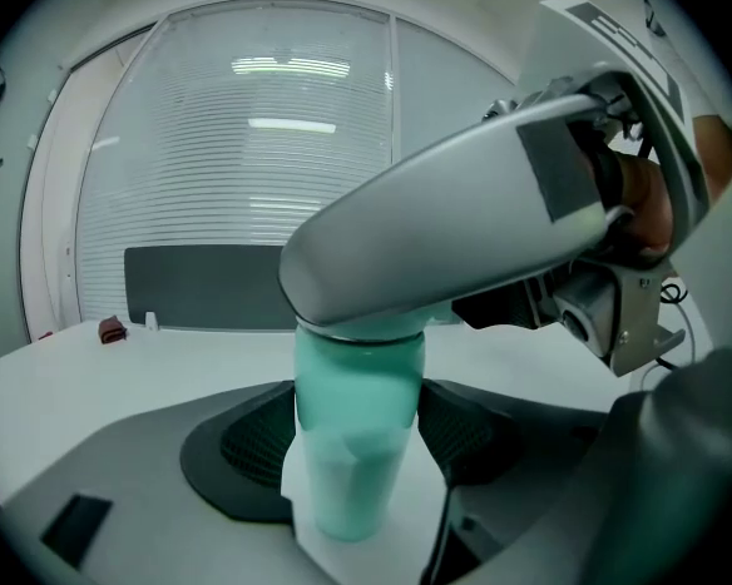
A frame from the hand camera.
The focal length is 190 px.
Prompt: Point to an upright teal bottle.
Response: (357, 406)

